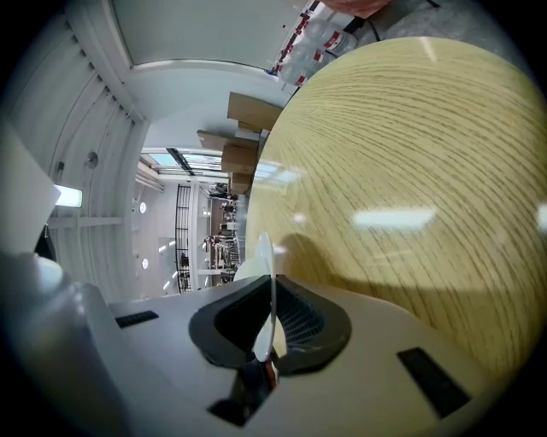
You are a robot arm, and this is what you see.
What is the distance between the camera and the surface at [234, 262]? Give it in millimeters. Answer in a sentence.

The depth is 5010 mm.

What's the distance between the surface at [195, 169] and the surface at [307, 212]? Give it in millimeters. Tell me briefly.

Approximately 6309 mm.

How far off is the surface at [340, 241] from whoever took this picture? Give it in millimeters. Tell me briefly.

Depth: 91 mm.

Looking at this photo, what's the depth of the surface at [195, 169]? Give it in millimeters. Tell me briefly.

About 5011 mm from the camera.

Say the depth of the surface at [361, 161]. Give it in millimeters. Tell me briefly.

Roughly 75 mm from the viewpoint.

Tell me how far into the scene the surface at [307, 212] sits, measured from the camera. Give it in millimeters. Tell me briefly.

Approximately 133 mm.

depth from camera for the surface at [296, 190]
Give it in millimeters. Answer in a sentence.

Its depth is about 157 mm.

